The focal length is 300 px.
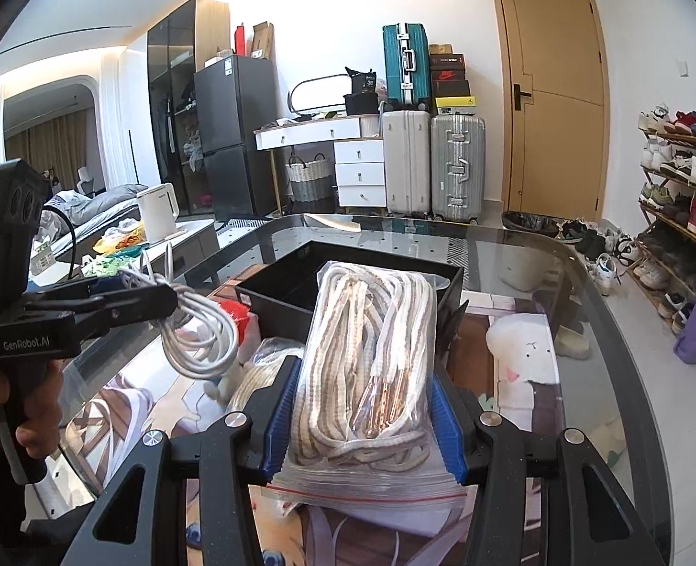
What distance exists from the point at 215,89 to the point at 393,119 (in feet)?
4.934

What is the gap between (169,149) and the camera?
237.8cm

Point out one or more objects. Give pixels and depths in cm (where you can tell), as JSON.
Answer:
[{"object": "black box", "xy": [301, 282], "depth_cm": 33.9}, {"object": "cable", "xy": [200, 339]}]

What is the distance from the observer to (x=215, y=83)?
1812 millimetres

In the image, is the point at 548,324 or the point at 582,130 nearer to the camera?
the point at 548,324

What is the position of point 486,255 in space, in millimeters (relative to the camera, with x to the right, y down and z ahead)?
(233, -47, 455)

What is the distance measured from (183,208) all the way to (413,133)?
7.947ft

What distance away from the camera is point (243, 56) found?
1.715 metres

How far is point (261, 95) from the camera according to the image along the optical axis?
2.038m

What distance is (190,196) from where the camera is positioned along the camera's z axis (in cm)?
261.9

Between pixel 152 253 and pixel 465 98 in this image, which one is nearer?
pixel 152 253

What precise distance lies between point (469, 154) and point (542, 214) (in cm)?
98.3

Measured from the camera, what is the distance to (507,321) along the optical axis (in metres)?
0.293

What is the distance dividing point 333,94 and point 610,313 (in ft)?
7.826

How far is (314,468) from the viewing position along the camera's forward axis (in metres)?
0.088

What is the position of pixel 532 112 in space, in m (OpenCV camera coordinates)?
(1.370, -1.311, 1.619)

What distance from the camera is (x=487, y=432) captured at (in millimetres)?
66
